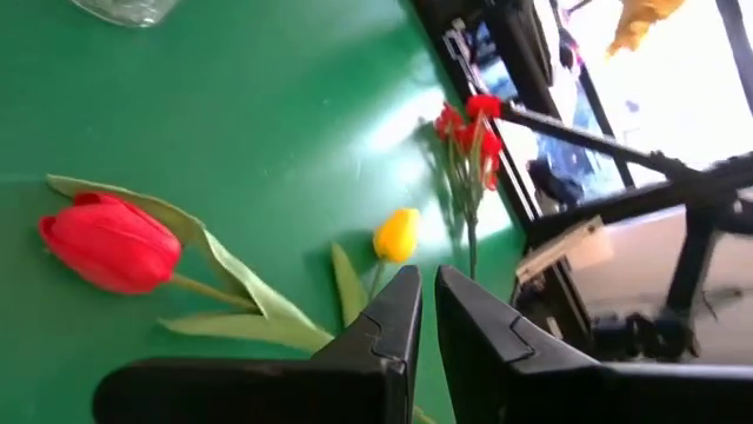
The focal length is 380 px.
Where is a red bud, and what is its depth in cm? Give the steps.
Location: (112, 240)
Edges: (87, 280), (132, 205)
Size in pixels = sqrt((132 - 87)^2 + (280 - 205)^2) = 87 px
Physical size ≈ 3.3 cm
Depth = focal length * physical size / size in pixels = 380 * 3.3 / 87 = 14.4 cm
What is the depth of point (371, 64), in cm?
39.5
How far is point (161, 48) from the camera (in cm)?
21.0
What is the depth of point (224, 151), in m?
0.22
